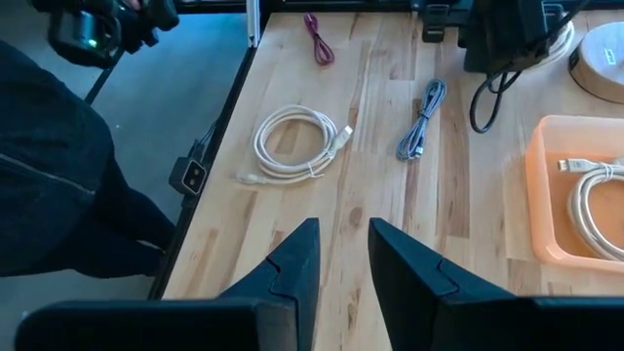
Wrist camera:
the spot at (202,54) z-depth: 197.9 cm
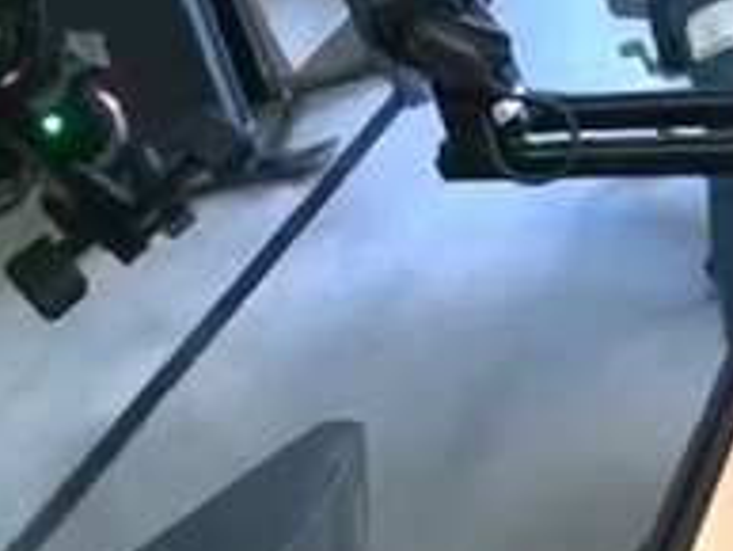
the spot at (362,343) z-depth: 228.0 cm
